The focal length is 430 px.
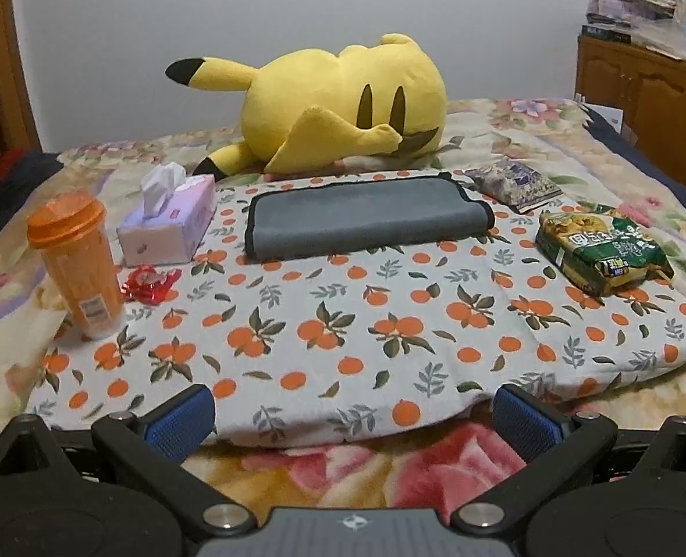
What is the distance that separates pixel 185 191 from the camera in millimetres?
538

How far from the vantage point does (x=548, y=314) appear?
383 mm

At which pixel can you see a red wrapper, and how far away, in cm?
(148, 284), 44.3 cm

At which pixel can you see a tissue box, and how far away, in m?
(169,220), 0.473 m

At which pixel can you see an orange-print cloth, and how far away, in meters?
(352, 339), 0.375 meters

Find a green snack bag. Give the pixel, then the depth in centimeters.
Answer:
[603,246], 41.3 centimeters

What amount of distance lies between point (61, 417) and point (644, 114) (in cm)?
192.0

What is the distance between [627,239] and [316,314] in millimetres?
373

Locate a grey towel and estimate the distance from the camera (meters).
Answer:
(361,217), 0.523 meters

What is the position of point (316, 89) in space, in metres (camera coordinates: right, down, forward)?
(-0.047, -0.328, 0.701)

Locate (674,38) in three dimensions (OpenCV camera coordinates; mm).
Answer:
(1262, -943, 1100)

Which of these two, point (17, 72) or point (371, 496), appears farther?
point (17, 72)

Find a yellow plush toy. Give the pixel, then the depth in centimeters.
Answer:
(334, 110), 71.4 centimeters

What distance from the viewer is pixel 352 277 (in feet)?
1.492

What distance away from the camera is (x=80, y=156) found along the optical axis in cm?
88.8

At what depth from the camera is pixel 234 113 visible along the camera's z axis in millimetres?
1712

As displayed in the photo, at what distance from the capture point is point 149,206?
468 millimetres

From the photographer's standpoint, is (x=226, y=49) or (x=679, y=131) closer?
(x=679, y=131)

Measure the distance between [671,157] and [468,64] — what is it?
0.949 meters

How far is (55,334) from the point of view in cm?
39.0

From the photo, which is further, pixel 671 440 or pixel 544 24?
pixel 544 24

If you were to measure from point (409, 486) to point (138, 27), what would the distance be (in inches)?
74.02

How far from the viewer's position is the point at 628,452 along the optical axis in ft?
0.262
